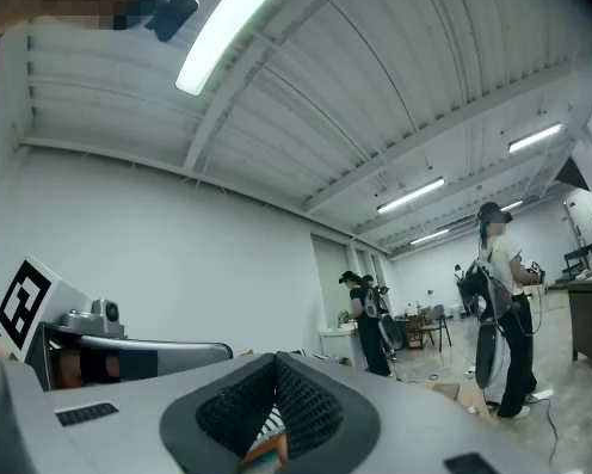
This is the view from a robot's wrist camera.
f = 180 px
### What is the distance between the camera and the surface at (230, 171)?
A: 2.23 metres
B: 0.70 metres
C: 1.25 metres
A: 2.23 metres

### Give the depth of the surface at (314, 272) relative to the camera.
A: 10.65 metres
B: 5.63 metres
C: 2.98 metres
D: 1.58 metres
C: 2.98 metres

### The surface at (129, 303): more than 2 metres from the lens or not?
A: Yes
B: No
B: No

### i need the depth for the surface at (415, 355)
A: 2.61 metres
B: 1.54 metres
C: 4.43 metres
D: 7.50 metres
A: 2.61 metres

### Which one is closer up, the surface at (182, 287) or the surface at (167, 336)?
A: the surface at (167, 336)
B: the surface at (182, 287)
A: the surface at (167, 336)

